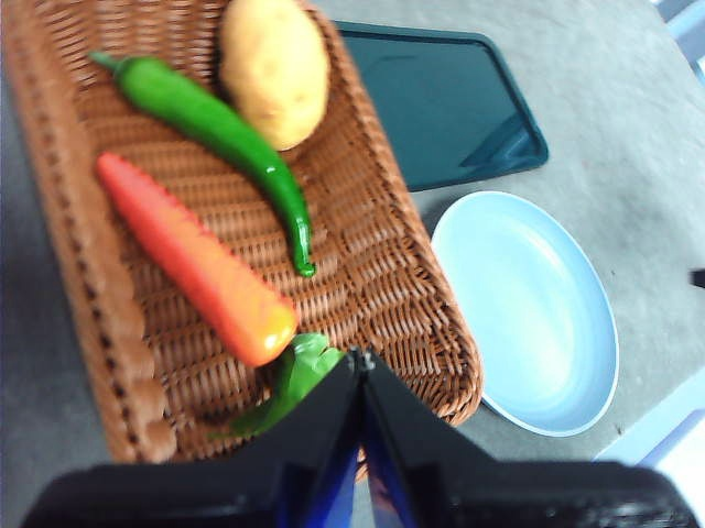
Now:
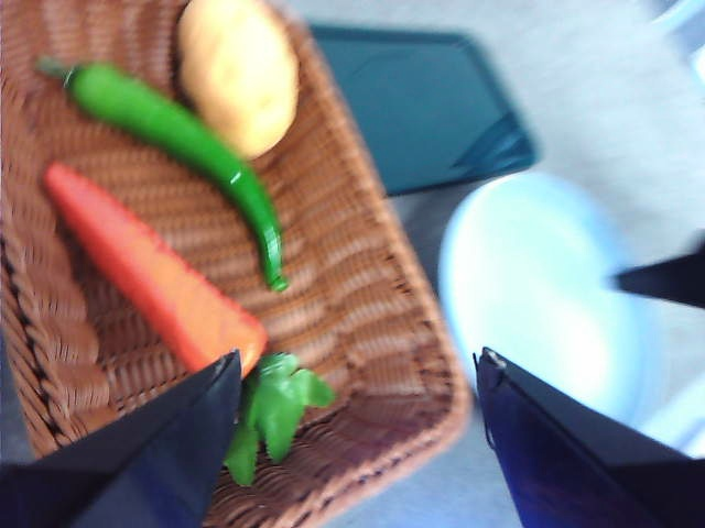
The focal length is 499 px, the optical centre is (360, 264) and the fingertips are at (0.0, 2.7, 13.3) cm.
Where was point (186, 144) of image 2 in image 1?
[226, 136]
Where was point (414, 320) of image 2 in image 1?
[431, 305]
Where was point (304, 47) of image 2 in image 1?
[336, 46]
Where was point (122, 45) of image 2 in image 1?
[168, 41]
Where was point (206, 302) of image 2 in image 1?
[246, 283]
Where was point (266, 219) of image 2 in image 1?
[296, 209]
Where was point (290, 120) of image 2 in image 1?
[320, 115]
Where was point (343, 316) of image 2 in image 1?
[364, 302]
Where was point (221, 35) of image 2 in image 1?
[263, 33]
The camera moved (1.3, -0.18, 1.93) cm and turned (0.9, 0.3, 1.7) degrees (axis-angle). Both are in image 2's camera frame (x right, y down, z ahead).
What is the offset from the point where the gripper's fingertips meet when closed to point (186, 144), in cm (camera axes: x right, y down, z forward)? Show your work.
Match in image 1: (226, 136)
Lens distortion: small
Without the rotation = (226, 136) rotated by (-0.9, -0.3, -1.7) degrees = (220, 148)
Shift in x = 220 - 186 = 34 px
Pixels from centre = 220 - 360 = -140 px
Depth = (focal length * move right - pixels from centre * move ahead) / shift = (499 * 1.3 - (-140) * 1.93) / 34 = (648.7 - (-270.2)) / 34 = 918.9 / 34 = 27.0 cm
Right of the camera = (x - centre x) * depth / focal length = (186 - 360) * 27.0 / 499 = -9.4 cm
Down from the camera = (y - centre y) * depth / focal length = (144 - 264) * 27.0 / 499 = -6.5 cm
Offset = (right, down, depth) - fingertips = (-9.4, -6.5, 27.0) - (0.0, 2.7, 13.3) = (-9.4, -9.2, 13.7) cm
Between the fingers? no
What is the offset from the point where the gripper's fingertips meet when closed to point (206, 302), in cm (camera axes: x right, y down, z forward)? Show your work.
Match in image 1: (246, 283)
Lens distortion: small
Without the rotation = (246, 283) rotated by (-0.9, -0.3, -1.7) degrees = (244, 294)
Shift in x = 244 - 206 = 38 px
Pixels from centre = 244 - 360 = -116 px
Depth = (focal length * move right - pixels from centre * move ahead) / shift = (499 * 1.3 - (-116) * 1.93) / 38 = (648.7 - (-223.88)) / 38 = 872.58 / 38 = 23.0 cm
Right of the camera = (x - centre x) * depth / focal length = (206 - 360) * 23.0 / 499 = -7.1 cm
Down from the camera = (y - centre y) * depth / focal length = (302 - 264) * 23.0 / 499 = 1.8 cm
Offset = (right, down, depth) - fingertips = (-7.1, 1.8, 23.0) - (0.0, 2.7, 13.3) = (-7.1, -0.9, 9.7) cm
Between the fingers? no
